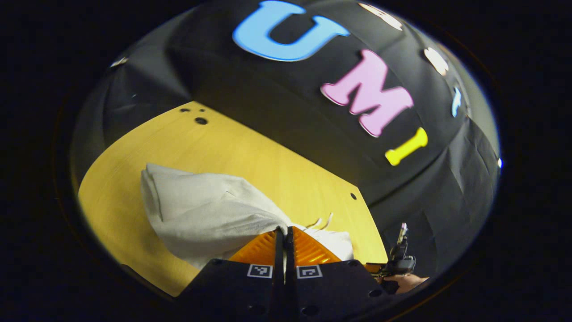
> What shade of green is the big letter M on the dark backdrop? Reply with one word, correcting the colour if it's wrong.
Pink
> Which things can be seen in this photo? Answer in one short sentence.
There is a wooden table, a white cloth or bag, a gripper with orange fingers, a black cloth backdrop and some colourful letters.
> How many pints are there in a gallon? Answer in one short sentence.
There are eight pints in a gallon.
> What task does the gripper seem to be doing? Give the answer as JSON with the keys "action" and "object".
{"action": "gripping or handling", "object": "white cloth or bag"}
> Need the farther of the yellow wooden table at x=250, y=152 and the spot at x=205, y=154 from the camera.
The yellow wooden table at x=250, y=152 is further away.
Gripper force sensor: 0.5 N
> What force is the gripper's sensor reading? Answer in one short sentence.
The gripper's force sensor reads 0.5 N.
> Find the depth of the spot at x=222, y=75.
About 31.4 centimetres from the camera.
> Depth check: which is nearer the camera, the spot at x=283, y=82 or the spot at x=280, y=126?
The spot at x=283, y=82 sits closer.
